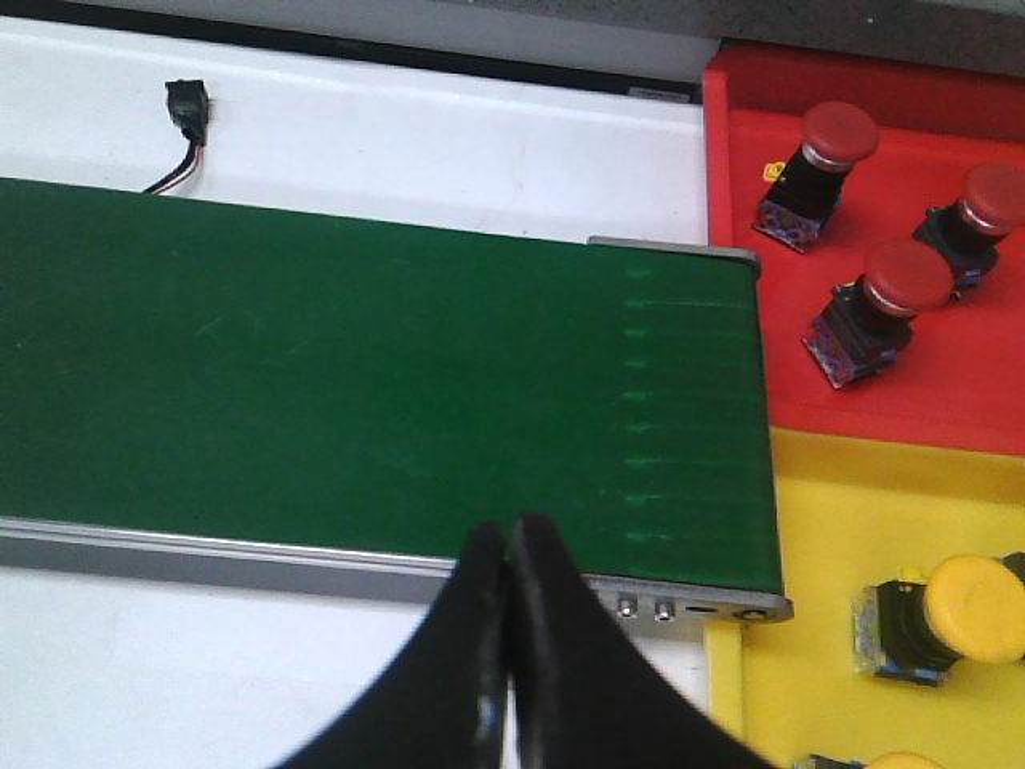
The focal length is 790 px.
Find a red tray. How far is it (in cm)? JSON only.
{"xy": [952, 393], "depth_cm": 40.5}
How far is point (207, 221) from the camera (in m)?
0.343
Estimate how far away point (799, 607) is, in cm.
34.8
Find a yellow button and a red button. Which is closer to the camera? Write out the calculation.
Yellow button: at (972, 593), depth ≈ 28.3 cm
Red button: at (841, 132), depth ≈ 38.4 cm
Comparison: 28.3 < 38.4
Answer: yellow button
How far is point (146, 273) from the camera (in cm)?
32.9
